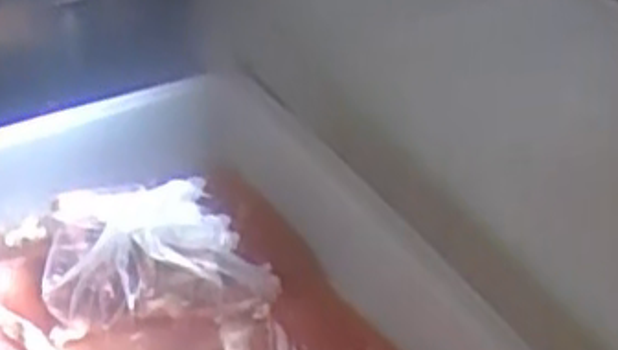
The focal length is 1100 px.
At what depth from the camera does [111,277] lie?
80.8 centimetres

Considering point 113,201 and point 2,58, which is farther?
point 2,58

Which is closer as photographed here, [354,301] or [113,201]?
[113,201]

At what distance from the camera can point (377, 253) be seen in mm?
868

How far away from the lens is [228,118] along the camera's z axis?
85.5 centimetres

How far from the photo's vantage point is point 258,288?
0.815 metres

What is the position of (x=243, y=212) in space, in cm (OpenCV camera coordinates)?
(-5.4, 3.1, 91.4)

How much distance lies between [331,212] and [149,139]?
0.157 meters

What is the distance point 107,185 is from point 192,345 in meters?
0.150

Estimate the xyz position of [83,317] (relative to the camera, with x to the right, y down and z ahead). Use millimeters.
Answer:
(-168, 106, 813)

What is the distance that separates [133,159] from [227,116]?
0.289 feet

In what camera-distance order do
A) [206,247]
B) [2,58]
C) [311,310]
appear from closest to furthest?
[206,247], [311,310], [2,58]

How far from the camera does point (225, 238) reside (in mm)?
816

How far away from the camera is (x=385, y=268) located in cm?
87.5

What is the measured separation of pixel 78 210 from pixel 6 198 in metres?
0.087

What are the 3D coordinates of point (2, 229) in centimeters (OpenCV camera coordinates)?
(-24.9, 4.4, 88.6)

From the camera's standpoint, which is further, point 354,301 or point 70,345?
point 354,301

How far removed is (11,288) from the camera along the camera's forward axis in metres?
0.849

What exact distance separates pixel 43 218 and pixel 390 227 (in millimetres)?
275

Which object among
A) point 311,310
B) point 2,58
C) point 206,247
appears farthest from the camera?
point 2,58

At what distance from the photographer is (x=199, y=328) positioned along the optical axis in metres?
0.815

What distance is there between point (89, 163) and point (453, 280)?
0.989 feet

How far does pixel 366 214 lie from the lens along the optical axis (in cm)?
84.6
